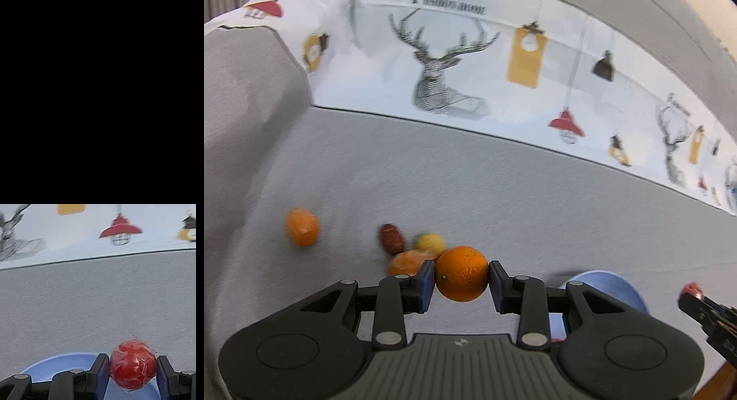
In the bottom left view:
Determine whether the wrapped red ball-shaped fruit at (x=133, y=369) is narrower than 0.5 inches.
Nope.
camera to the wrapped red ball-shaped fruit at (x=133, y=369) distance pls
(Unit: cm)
13.4
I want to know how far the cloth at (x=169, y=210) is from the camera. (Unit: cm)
47.0
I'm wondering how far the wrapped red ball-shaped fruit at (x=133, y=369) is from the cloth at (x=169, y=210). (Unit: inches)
15.9
